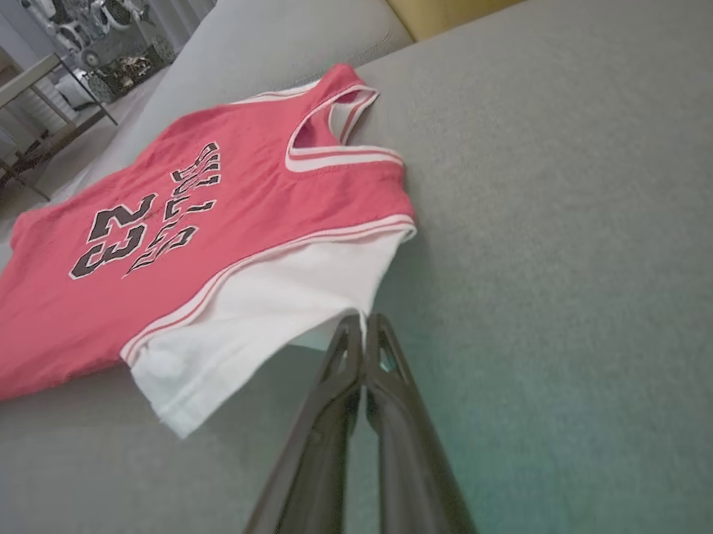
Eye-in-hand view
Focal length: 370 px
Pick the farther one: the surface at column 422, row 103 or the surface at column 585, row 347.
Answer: the surface at column 422, row 103
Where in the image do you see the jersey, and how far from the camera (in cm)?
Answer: column 195, row 223, 27.3 cm
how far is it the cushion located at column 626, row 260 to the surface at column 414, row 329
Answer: 10.0 cm
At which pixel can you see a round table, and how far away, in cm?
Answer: not in this picture
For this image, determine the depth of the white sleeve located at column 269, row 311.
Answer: 15.9 cm
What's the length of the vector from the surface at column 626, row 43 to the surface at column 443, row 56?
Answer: 14.3 cm
